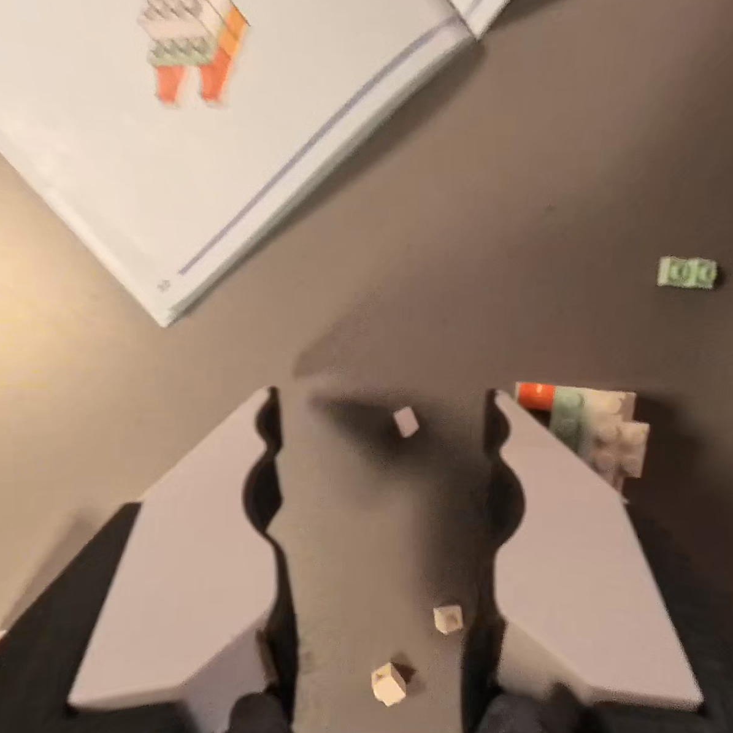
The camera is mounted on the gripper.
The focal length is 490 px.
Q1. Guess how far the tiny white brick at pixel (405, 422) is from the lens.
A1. approx. 16.2 centimeters

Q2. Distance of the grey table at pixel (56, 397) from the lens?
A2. approx. 16.7 centimeters

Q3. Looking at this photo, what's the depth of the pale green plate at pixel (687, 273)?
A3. approx. 15.7 centimeters

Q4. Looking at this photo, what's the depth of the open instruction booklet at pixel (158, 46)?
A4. approx. 15.8 centimeters

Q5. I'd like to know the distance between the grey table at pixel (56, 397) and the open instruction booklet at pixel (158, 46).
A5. approx. 10.8 centimeters

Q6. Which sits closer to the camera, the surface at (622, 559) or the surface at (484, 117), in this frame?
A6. the surface at (622, 559)

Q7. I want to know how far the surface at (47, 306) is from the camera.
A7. approx. 16.6 centimeters

